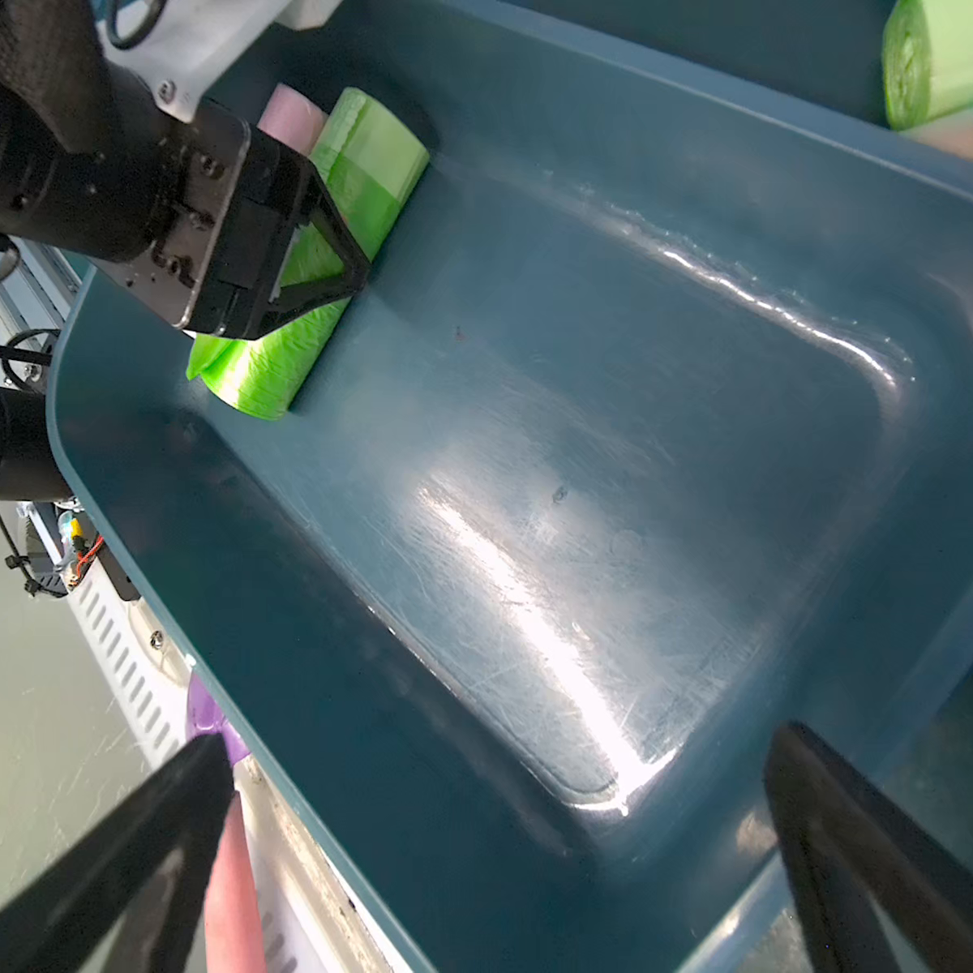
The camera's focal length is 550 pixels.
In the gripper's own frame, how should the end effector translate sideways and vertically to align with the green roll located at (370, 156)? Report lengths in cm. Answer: left by 5.3 cm; up by 9.4 cm
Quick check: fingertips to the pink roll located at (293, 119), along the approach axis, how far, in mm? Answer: about 246 mm
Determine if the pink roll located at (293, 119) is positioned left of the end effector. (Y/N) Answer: Y
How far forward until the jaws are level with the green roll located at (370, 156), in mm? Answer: about 215 mm
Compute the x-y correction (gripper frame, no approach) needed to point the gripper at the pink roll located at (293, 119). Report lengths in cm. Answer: left by 9.5 cm; up by 11.0 cm
